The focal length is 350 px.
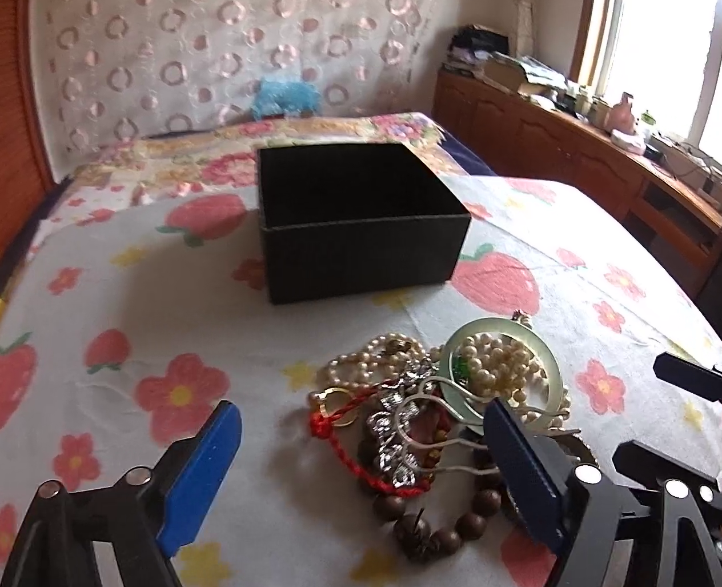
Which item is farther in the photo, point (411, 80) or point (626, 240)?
point (411, 80)

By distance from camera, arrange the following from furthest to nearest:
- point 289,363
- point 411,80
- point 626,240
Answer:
point 411,80
point 626,240
point 289,363

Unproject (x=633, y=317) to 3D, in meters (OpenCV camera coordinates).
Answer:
(0.243, 0.018, 0.244)

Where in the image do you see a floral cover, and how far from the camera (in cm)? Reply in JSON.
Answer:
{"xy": [232, 168], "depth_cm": 98.8}

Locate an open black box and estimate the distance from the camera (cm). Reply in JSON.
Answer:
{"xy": [359, 221], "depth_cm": 18.9}

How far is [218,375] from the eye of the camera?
176 millimetres

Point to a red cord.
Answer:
(359, 444)

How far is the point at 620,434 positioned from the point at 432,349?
139mm

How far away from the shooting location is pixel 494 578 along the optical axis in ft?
0.358

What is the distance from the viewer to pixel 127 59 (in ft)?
4.144

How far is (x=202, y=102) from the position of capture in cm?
163.4

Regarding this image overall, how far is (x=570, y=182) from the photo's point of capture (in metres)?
1.278

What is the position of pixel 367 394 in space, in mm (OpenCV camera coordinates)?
(3, 48, 163)

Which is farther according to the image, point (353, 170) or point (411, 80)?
point (411, 80)

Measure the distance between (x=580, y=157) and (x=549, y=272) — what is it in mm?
1320

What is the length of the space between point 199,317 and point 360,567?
168 millimetres

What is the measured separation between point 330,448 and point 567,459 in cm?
11.1

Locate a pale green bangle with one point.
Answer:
[501, 372]

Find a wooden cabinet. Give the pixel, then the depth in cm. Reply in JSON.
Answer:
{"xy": [593, 161], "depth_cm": 113.6}

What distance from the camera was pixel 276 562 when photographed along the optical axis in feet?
0.366

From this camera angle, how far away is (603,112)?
1.238 m

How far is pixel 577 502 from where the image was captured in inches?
2.27

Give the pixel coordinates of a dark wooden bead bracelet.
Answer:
(424, 532)
